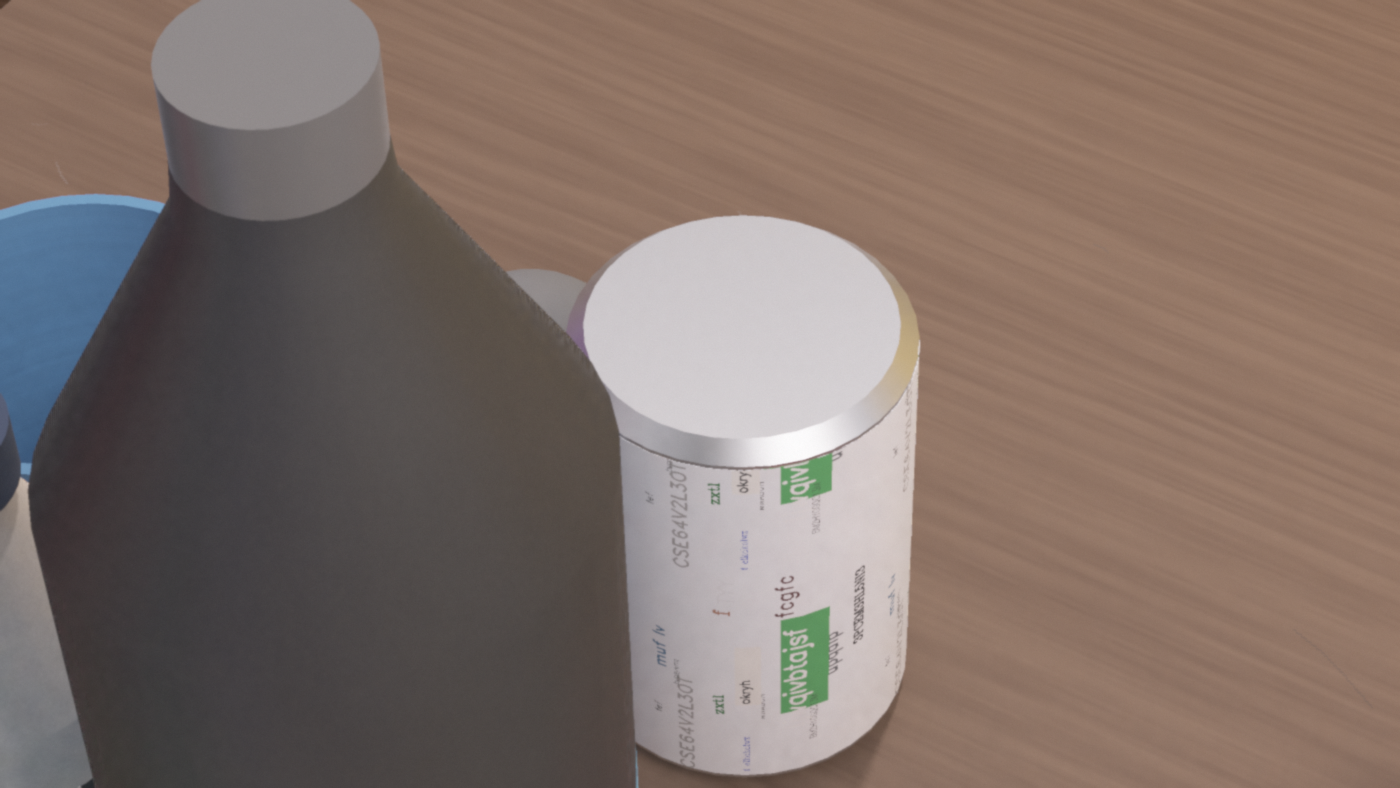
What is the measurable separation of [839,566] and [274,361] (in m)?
0.264

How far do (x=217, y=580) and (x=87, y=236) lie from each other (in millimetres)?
292

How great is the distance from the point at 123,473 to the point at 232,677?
0.032m

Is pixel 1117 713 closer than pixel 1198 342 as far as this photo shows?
Yes

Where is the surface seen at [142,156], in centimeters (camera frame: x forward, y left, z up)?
(88.3, 15.1, 6.4)

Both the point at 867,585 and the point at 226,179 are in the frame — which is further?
the point at 867,585

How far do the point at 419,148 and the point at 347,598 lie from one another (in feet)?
1.455

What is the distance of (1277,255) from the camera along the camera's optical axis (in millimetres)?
848

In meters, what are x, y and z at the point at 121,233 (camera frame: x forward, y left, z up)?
(0.727, 0.129, 0.036)

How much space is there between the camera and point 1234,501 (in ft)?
2.587

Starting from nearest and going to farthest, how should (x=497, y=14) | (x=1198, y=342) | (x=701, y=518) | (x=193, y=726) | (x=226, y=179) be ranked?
(x=226, y=179)
(x=193, y=726)
(x=701, y=518)
(x=1198, y=342)
(x=497, y=14)

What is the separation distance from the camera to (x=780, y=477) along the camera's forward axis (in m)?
0.658

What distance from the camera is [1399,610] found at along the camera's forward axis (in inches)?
30.07

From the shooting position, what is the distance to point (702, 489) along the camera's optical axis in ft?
2.169

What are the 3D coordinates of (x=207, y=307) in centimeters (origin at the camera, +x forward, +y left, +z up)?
(44.0, 6.6, 1.2)

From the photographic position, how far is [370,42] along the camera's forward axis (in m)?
0.430

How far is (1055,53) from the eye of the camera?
90.6cm

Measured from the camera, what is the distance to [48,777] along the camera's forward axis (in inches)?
23.40

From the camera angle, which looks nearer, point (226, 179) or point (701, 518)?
point (226, 179)

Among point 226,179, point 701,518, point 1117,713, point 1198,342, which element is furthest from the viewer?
point 1198,342

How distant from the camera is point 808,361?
2.197 feet

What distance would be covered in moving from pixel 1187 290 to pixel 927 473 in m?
0.094

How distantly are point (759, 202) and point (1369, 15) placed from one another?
0.615 feet
